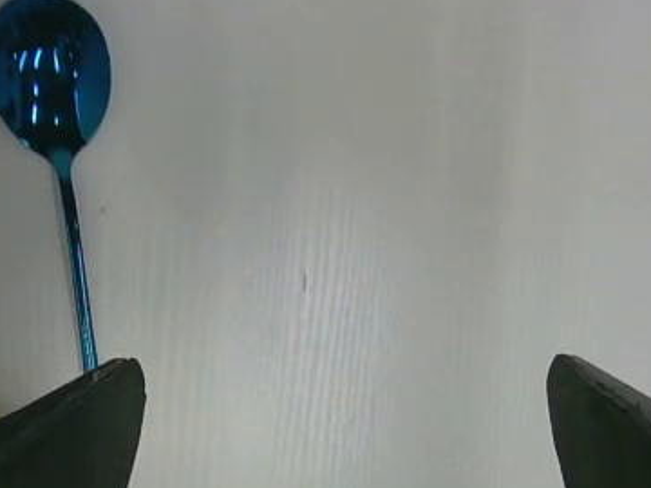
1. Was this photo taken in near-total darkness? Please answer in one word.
No
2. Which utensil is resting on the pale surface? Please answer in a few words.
A shiny blue spoon
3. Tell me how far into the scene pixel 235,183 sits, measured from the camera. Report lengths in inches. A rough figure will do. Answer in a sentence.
The picture puts pixel 235,183 at a depth of 11 inches.
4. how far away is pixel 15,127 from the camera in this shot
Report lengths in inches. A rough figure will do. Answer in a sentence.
The camera sees pixel 15,127 at a depth of 9 inches.
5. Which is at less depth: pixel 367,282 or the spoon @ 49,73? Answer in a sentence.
For pixel 367,282 versus the spoon @ 49,73, closer to the camera is the spoon @ 49,73.
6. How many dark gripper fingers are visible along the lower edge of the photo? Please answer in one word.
Two
